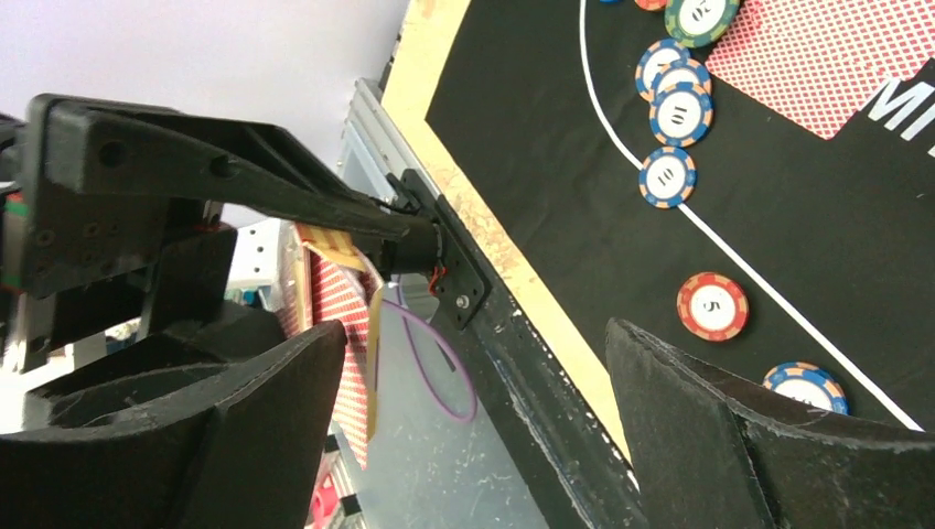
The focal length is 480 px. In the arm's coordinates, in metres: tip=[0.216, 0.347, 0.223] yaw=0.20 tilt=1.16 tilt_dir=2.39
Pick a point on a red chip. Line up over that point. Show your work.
Red chip: at (712, 303)
Where the gripper would land: (762, 322)
Error right in the image ≈ -0.021 m
Error up in the image ≈ 0.010 m
Image right, in the arm's axes = (cos(yaw), sin(yaw)) = (cos(0.20), sin(0.20)) = (0.980, 0.199)
Image up, in the arm's axes = (-sin(yaw), cos(yaw)) = (-0.199, 0.980)
Move = error right · image right + error up · image up = -0.021 · (0.980, 0.199) + 0.010 · (-0.199, 0.980) = (-0.023, 0.006) m
New position = tip + move = (0.216, 0.347) + (-0.023, 0.006) = (0.193, 0.353) m
Length of the move = √((-0.023)² + 0.006²) = 0.024 m
Lined up before moving (within 0.02 m)? 0.024 ≥ 0.02, so no
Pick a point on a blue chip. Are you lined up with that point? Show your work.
Blue chip: at (667, 173)
Where the gripper would land: (762, 322)
Error right in the image ≈ -0.052 m
Error up in the image ≈ 0.094 m
Image right, in the arm's axes = (cos(yaw), sin(yaw)) = (cos(0.20), sin(0.20)) = (0.980, 0.199)
Image up, in the arm's axes = (-sin(yaw), cos(yaw)) = (-0.199, 0.980)
Move = error right · image right + error up · image up = -0.052 · (0.980, 0.199) + 0.094 · (-0.199, 0.980) = (-0.070, 0.082) m
New position = tip + move = (0.216, 0.347) + (-0.070, 0.082) = (0.146, 0.429) m
Length of the move = √((-0.070)² + 0.082²) = 0.108 m
Lined up (within 0.02 m)? 0.108 ≥ 0.02, so no
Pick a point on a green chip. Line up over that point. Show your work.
Green chip: at (696, 28)
Where the gripper would land: (762, 322)
Error right in the image ≈ -0.019 m
Error up in the image ≈ 0.171 m
Image right, in the arm's axes = (cos(yaw), sin(yaw)) = (cos(0.20), sin(0.20)) = (0.980, 0.199)
Image up, in the arm's axes = (-sin(yaw), cos(yaw)) = (-0.199, 0.980)
Move = error right · image right + error up · image up = -0.019 · (0.980, 0.199) + 0.171 · (-0.199, 0.980) = (-0.053, 0.164) m
New position = tip + move = (0.216, 0.347) + (-0.053, 0.164) = (0.163, 0.511) m
Length of the move = √((-0.053)² + 0.164²) = 0.172 m
Lined up before moving (within 0.02 m)? 0.172 ≥ 0.02, so no
